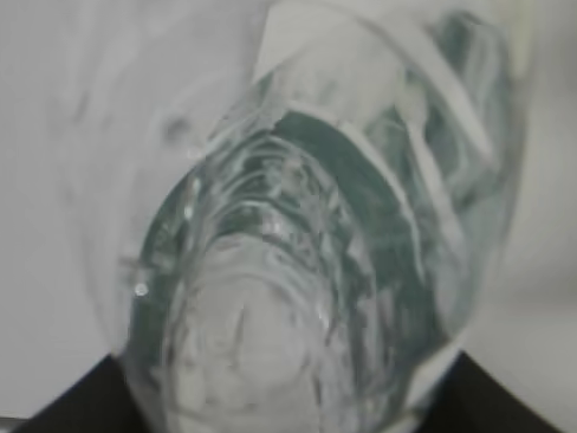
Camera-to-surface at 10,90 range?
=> About 394mm.
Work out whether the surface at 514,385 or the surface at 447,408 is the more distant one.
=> Farther: the surface at 514,385
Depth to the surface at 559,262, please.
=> About 252mm from the camera.
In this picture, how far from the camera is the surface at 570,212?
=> Somewhere near 254mm.
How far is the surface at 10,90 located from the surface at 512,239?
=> About 333mm, straight-line.
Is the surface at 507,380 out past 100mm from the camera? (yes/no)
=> Yes
